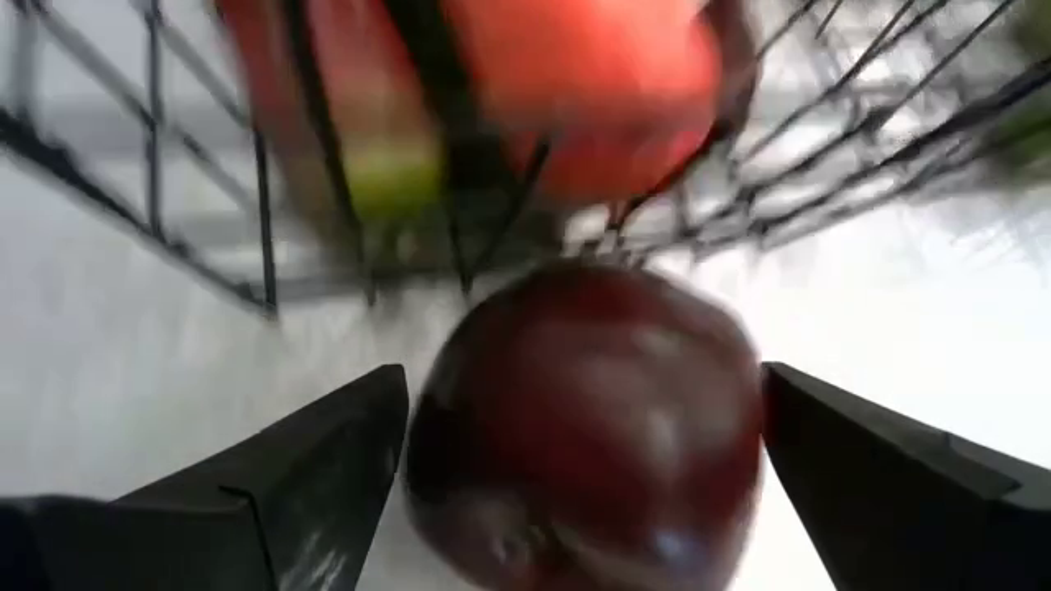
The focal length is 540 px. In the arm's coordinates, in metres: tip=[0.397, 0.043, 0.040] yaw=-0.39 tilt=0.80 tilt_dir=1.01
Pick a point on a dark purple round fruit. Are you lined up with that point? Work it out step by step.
Dark purple round fruit: at (593, 426)
Spot straight below the gripper: (579, 388)
Gap right in the image ≈ -0.003 m
Gap up in the image ≈ -0.011 m
Image right, in the arm's axes = (cos(yaw), sin(yaw)) = (cos(-0.39), sin(-0.39)) = (0.925, -0.380)
Image up, in the arm's axes = (-sin(yaw), cos(yaw)) = (0.380, 0.925)
Move = gap right × image right + gap up × image up = -0.003 × (0.925, -0.380) + (-0.011) × (0.380, 0.925) = (-0.007, -0.009) m
Goal = tip + move = (0.397, 0.043) + (-0.007, -0.009) = (0.390, 0.034) m
Distance to move = √((-0.007)² + (-0.009)²) = 0.011 m
Lined up (within 0.02 m)? 0.011 < 0.02, so yes
